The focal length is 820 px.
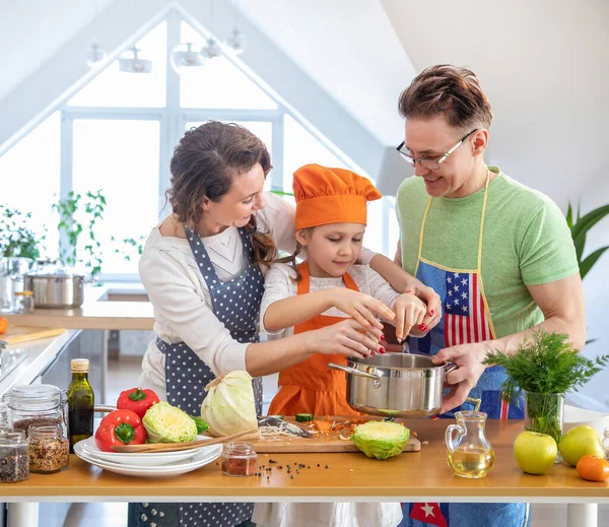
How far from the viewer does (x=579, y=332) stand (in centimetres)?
213

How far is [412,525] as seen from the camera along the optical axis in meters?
2.41

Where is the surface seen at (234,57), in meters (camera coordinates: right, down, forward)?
(-0.80, -2.38, 9.47)

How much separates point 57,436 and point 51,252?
8415 mm

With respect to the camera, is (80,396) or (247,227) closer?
(80,396)

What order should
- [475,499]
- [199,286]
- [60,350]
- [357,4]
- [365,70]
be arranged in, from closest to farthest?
[475,499]
[199,286]
[60,350]
[357,4]
[365,70]

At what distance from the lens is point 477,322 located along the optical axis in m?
2.28

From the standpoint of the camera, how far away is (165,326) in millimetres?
2268

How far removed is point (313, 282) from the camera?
2432mm

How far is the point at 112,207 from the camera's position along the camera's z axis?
32.0ft

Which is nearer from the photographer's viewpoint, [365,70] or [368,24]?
[368,24]

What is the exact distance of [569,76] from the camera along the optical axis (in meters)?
4.68

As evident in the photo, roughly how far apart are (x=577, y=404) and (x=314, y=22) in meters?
3.84

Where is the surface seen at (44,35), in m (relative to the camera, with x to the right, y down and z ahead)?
(-2.52, -2.21, 7.96)

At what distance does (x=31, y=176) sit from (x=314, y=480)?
343 inches

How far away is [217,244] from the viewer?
2311 mm

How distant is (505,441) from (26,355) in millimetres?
2195

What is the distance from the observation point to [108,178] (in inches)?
385

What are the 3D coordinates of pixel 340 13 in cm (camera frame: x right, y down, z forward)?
(28, -191, 628)

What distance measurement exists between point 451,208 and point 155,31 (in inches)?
318

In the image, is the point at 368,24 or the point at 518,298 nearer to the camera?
the point at 518,298

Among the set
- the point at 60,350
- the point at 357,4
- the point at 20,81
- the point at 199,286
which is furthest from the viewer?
the point at 20,81

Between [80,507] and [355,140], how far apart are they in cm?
588
